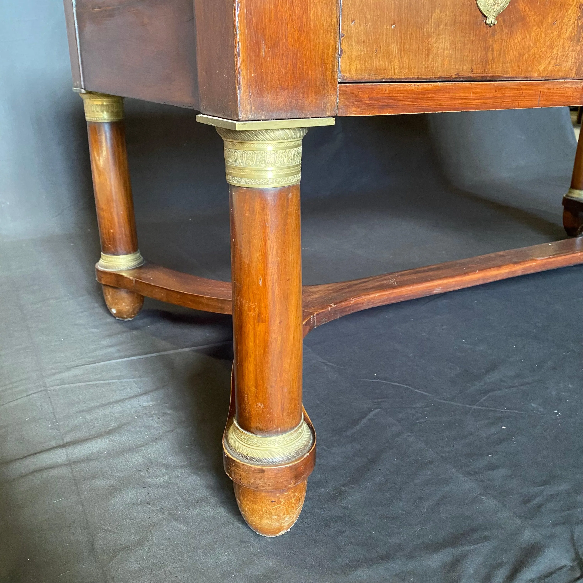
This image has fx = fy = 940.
How far is the bun foot at (270, 508) from where the picture was taken in m? Tell me briefly.
Approximately 1.21 m.
Report the depth value at the turned column leg at (266, 330). Give it in m. Answer in a sentence.
That's 1.15 m.
From this vantage point, how far off is the embossed brass banding at (263, 156) in m? Tell me briefly.
Maybe 1.08 m.
Along the viewing direction, how far away is the spot at pixel (171, 456) in m? Answer in a sentence.
I'd estimate 1.39 m.
Quick one: depth of the spot at pixel (347, 495) in m? Answer in a sentence.
The camera is 1.30 m from the spot at pixel (347, 495).
Please determine how far apart the embossed brass banding at (263, 156) and the bun foot at (270, 508) are. Give it in m. Tell me briefly.
0.45 m or so.
